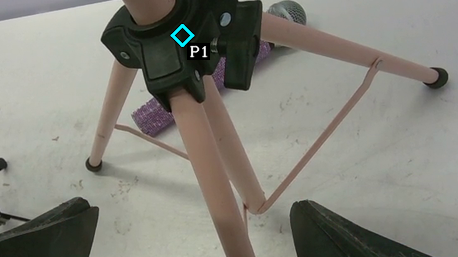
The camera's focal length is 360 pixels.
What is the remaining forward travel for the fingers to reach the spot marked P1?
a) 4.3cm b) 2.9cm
a
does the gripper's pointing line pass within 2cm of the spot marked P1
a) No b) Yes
a
